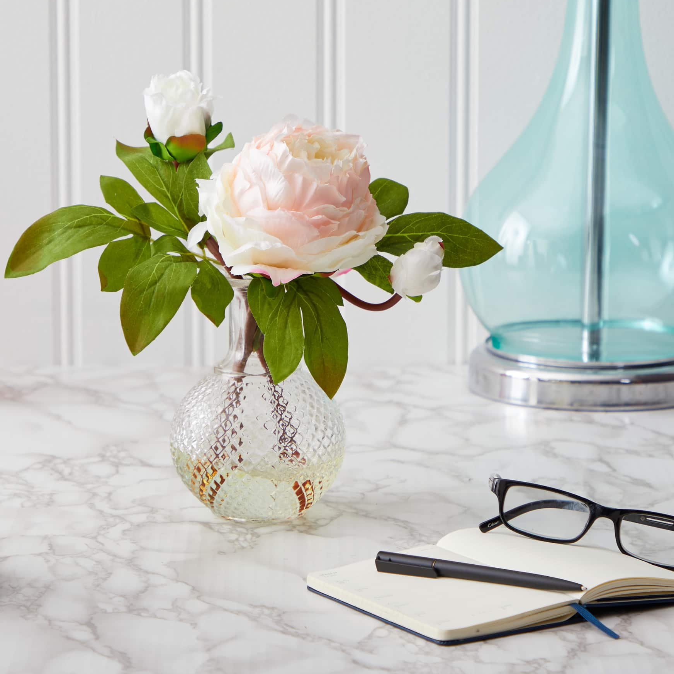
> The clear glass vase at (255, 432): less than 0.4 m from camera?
Nope
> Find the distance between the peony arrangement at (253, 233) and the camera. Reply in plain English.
I'd say 0.773 m.
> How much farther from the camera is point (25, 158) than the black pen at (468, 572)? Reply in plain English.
About 0.563 m further away.
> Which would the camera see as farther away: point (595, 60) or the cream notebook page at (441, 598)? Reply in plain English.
Point (595, 60) is the farther one.
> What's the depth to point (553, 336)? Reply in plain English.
1.209 m, roughly.
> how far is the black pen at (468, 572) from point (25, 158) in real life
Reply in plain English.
Somewhere around 0.695 m.
